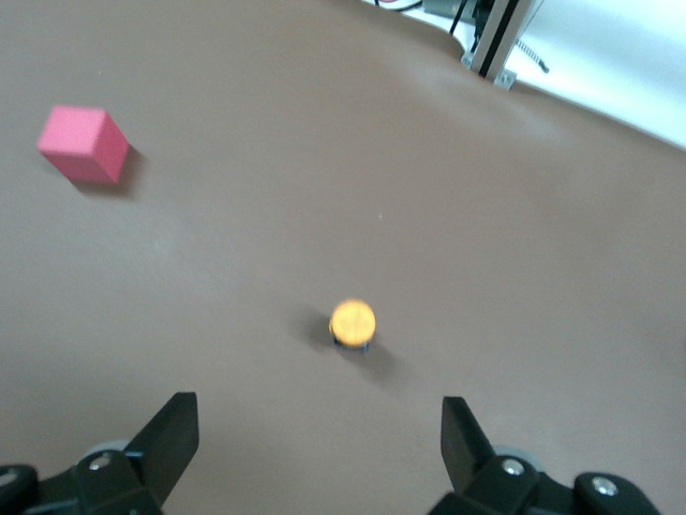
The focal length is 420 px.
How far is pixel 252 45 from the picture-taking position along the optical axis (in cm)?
58.0

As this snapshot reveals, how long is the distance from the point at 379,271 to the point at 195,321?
202 mm

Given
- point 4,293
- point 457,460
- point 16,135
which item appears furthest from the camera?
point 16,135

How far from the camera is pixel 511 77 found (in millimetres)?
558

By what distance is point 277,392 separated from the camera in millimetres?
408

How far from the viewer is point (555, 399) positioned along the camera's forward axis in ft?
1.35

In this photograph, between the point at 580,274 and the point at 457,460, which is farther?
the point at 580,274

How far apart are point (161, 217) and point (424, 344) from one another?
1.076ft

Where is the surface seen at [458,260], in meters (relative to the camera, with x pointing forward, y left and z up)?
(0.466, -0.125, 0.002)

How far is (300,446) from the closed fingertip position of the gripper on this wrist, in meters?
0.26

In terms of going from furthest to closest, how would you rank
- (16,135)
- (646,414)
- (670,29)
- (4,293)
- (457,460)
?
1. (670,29)
2. (16,135)
3. (4,293)
4. (646,414)
5. (457,460)

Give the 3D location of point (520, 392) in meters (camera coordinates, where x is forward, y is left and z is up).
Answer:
(0.414, -0.175, -0.130)

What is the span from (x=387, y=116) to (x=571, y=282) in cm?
30.1

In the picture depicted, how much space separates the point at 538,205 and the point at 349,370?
0.977ft

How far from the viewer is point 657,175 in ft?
1.70

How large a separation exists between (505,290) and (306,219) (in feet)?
0.78

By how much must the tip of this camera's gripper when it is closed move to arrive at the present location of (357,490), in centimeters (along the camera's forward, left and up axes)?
(21.4, -2.1, -14.7)

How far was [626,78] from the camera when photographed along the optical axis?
1.927 ft

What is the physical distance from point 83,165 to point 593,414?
60.2 cm

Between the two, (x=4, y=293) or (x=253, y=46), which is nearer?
(x=4, y=293)

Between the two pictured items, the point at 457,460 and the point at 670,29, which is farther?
the point at 670,29

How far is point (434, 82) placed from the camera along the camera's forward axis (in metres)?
0.56

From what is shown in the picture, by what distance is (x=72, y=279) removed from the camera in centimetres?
44.6

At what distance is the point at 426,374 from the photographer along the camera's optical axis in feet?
1.37

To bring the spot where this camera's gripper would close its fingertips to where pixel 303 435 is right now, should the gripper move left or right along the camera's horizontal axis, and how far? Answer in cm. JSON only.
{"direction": "left", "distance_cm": 3.0}

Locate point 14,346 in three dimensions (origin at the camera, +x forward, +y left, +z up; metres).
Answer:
(0.418, 0.337, -0.085)

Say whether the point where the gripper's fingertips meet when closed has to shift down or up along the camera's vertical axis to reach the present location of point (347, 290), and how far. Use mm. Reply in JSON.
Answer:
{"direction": "up", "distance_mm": 32}
